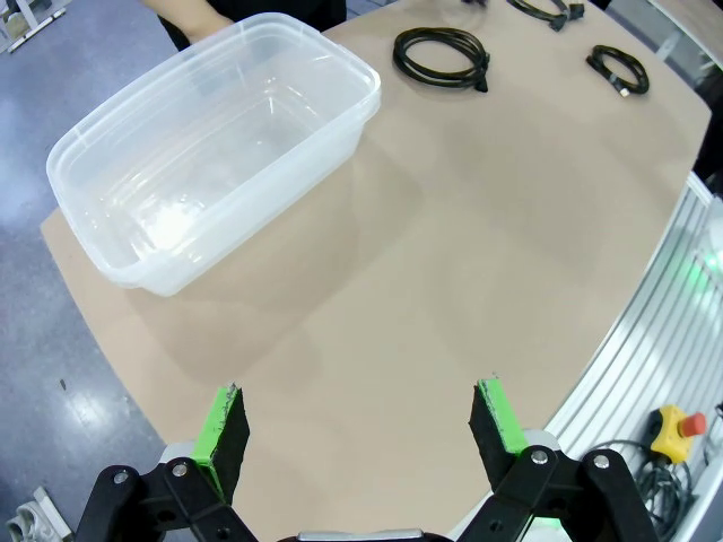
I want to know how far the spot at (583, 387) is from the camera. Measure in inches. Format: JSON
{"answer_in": 22.2}

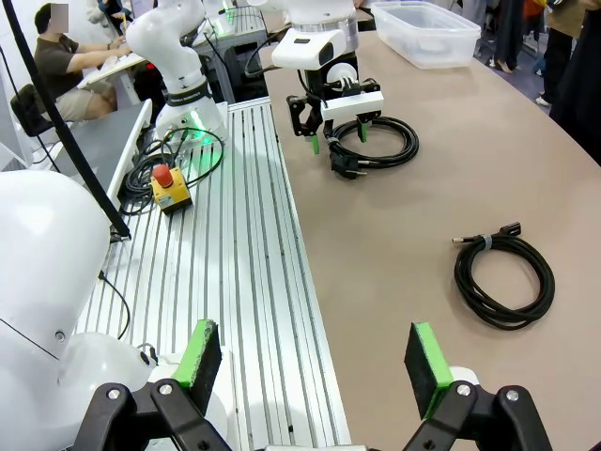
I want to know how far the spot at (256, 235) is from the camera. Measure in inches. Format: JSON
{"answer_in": 26.1}

